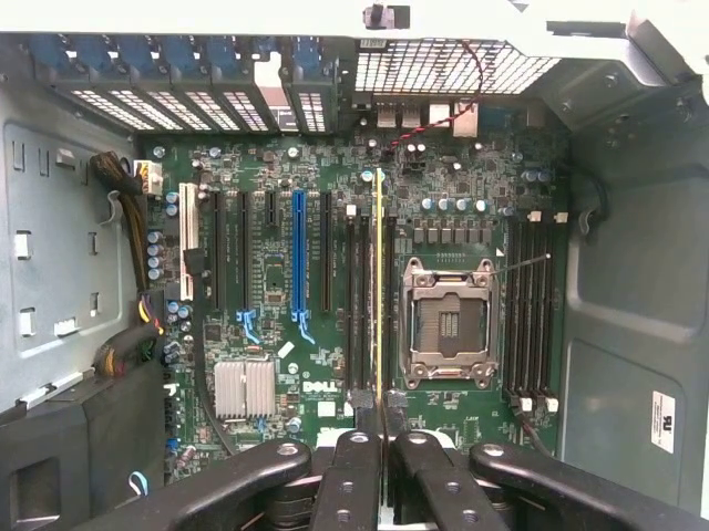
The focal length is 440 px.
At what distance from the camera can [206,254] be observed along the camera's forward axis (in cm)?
33.4

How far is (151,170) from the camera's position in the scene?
0.308 metres

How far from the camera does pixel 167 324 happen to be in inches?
13.26

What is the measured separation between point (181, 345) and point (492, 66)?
291mm

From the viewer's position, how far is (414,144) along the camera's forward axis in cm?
32.7

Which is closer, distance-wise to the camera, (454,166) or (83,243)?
(83,243)

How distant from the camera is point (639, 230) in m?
0.265

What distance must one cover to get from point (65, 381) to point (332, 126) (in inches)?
9.09

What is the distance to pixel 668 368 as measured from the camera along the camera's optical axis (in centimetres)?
23.7

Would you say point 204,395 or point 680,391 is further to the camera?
point 204,395

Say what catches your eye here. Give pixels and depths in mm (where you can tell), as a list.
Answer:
- socket [449,320]: 340 mm
- ram [378,276]

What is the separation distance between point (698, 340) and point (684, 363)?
17mm

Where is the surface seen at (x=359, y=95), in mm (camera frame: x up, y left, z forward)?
(120, -4, 298)

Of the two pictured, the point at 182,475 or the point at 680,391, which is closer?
the point at 680,391

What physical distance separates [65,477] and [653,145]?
0.363 metres

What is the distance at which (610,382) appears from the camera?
0.289m

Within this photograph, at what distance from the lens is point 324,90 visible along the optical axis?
0.754 feet

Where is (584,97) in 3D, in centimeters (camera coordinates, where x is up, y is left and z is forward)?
(10.0, -13.4, 25.0)
